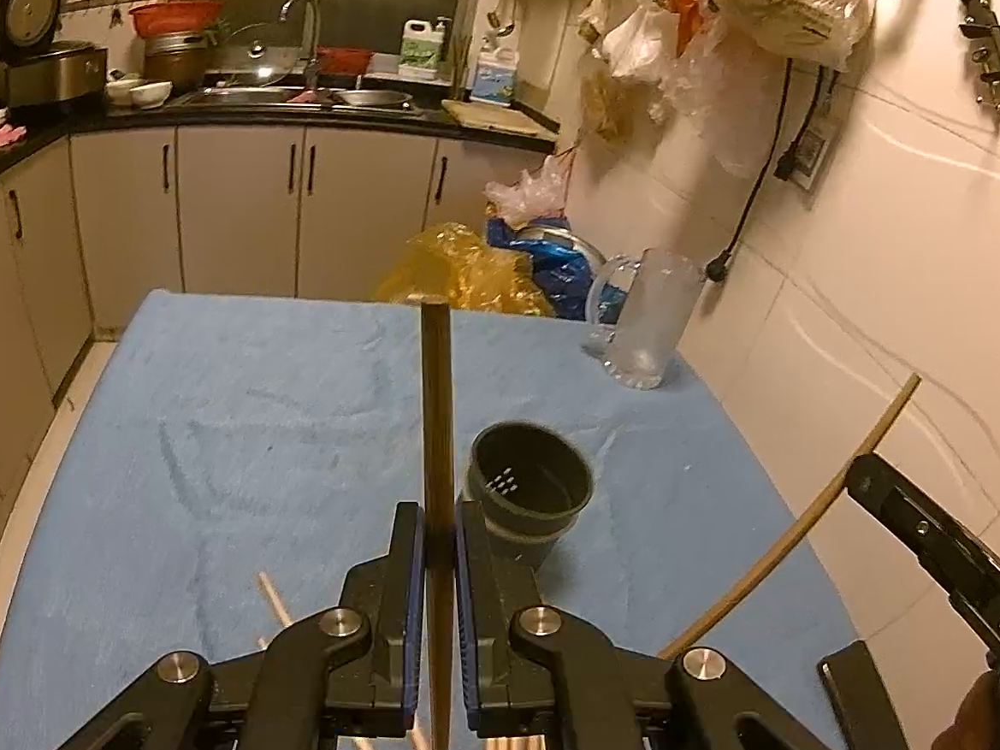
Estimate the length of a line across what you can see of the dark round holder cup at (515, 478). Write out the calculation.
Actual span ≈ 8.2 cm
Endpoints: (473, 443), (572, 526)
Apparent span = √((572 − 473)² + (526 − 443)²) = 129 px
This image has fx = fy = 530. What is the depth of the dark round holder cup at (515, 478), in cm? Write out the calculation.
Distance from the camera = focal length × actual span ÷ apparent span = 530 × 8.2 ÷ 129 = 33.7 cm
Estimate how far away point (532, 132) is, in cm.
136.0
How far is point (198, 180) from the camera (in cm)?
130.8
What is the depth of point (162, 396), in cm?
44.5
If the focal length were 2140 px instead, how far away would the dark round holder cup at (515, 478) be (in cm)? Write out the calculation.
Distance from the camera = focal length × actual span ÷ apparent span = 2140 × 8.2 ÷ 129 = 136.0 cm
